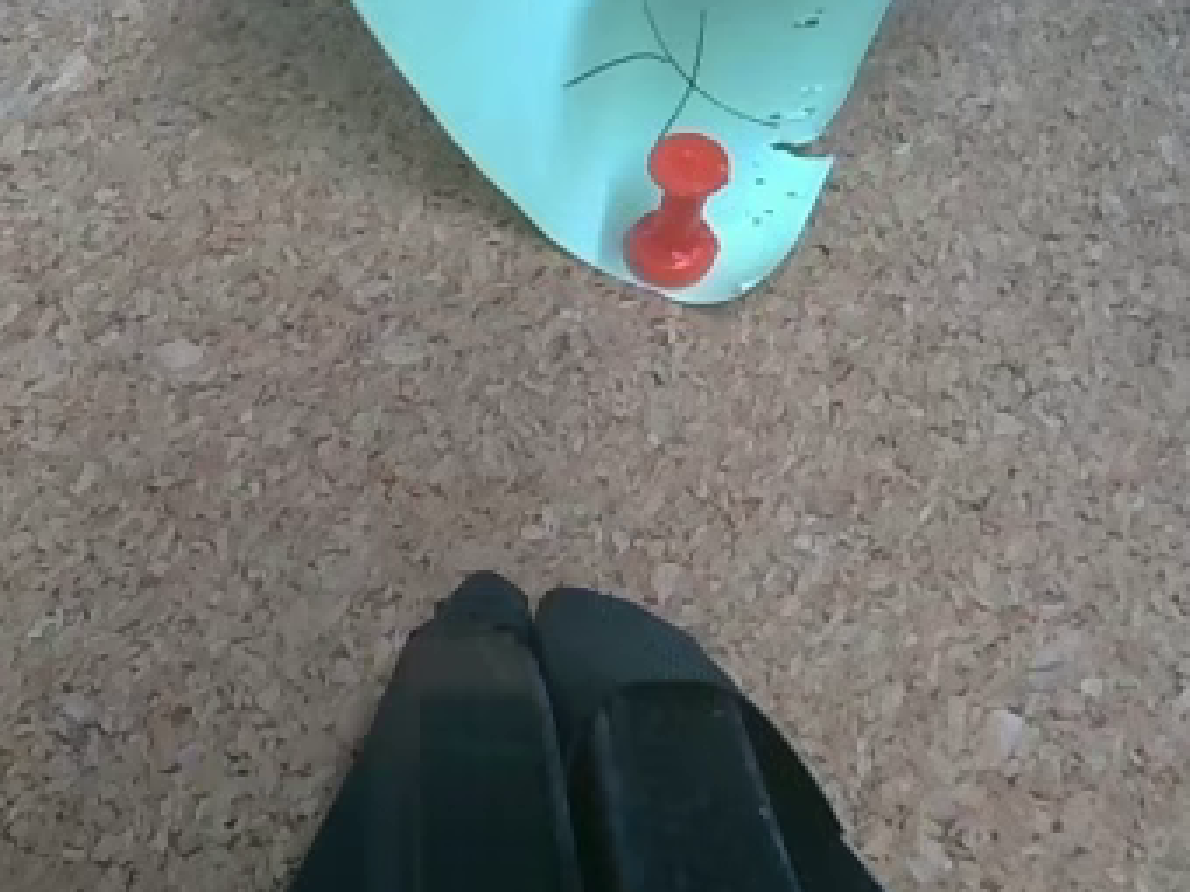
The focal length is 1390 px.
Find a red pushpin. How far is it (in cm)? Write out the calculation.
Location: (673, 246)
Endpoints: (660, 288), (704, 137)
Span in the image = √((704 - 660)² + (288 - 137)²) = 157 px
Physical span ≈ 1.4 cm
Depth = focal length × physical span / span in the image = 1390 × 1.4 / 157 = 12.4 cm
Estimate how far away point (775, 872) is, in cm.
6.7
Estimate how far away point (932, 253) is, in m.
0.13
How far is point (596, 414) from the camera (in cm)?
11.8
